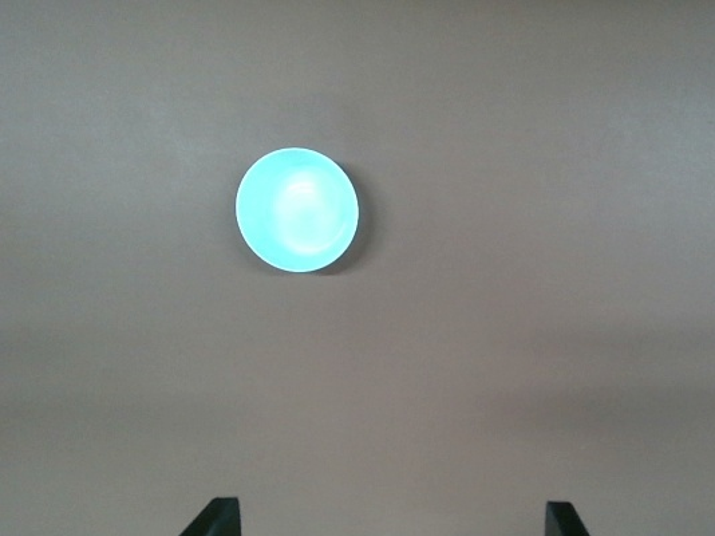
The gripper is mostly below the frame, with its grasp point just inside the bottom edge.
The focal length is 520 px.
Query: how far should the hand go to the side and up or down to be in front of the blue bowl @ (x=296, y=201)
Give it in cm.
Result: left 12.7 centimetres, then up 14.3 centimetres
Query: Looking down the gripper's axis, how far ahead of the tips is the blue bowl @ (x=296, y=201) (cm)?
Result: approximately 40.0 centimetres
